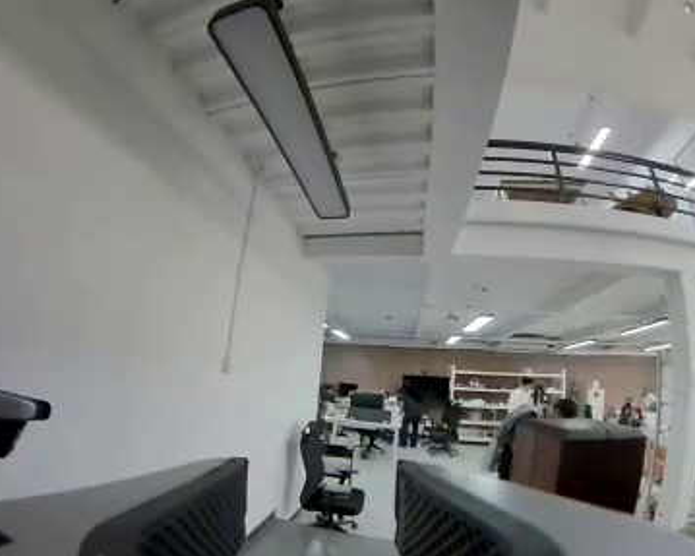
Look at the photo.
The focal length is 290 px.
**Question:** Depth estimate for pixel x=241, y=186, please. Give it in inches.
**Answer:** 69.2in

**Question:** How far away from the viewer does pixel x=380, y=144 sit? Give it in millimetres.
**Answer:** 1615mm

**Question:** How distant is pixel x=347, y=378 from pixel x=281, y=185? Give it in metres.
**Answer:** 4.257m

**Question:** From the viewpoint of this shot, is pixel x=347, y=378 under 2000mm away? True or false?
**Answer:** false

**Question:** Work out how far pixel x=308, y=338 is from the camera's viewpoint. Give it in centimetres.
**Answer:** 294.6cm

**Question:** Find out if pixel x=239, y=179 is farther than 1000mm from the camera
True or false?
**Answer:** true

